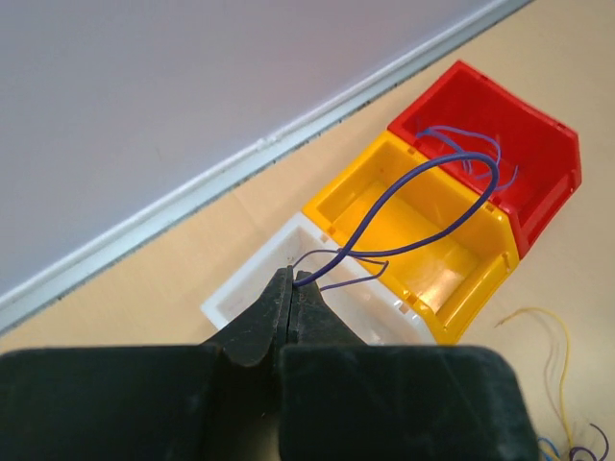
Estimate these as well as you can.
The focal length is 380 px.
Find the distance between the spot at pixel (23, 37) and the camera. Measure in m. 0.222 meters
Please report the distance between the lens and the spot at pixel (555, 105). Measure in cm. 46.3 centimeters
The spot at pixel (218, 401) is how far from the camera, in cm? 4.1 centimeters
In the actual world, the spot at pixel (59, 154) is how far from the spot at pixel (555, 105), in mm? 543 millimeters
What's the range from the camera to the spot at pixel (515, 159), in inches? 16.7 inches
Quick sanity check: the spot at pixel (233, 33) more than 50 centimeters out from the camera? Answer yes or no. No
